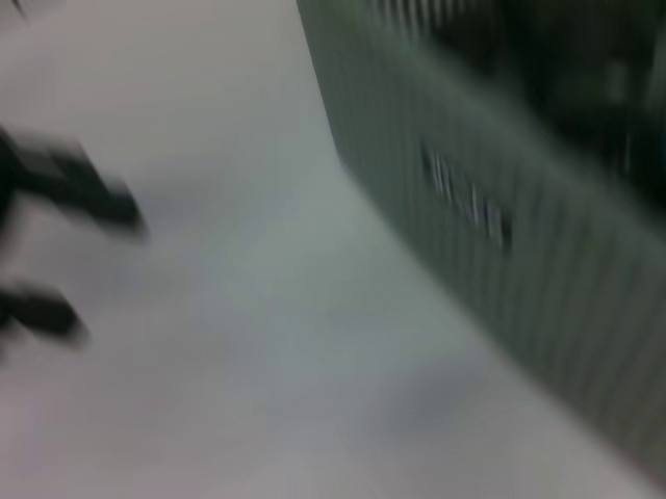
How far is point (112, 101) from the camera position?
0.477m

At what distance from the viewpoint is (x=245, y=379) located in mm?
344

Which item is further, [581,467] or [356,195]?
[356,195]

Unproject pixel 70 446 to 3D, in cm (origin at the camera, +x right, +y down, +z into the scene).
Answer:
(-14.3, 10.3, 33.9)

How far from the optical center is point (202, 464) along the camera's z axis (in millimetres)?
323

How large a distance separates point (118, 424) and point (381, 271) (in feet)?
0.548

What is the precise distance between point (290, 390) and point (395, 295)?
0.079 metres

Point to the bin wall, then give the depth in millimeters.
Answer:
(498,208), 249 millimeters

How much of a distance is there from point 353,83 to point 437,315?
0.437 feet

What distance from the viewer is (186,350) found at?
35.9 centimetres

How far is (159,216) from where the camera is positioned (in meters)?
0.415

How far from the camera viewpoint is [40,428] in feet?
1.138

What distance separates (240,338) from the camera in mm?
358

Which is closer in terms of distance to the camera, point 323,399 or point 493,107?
point 493,107

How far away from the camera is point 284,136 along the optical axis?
0.433m

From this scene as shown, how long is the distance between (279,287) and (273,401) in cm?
7.0

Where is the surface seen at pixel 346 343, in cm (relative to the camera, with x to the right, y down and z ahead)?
(0.4, 5.0, 34.7)

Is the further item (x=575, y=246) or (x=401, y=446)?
(x=401, y=446)
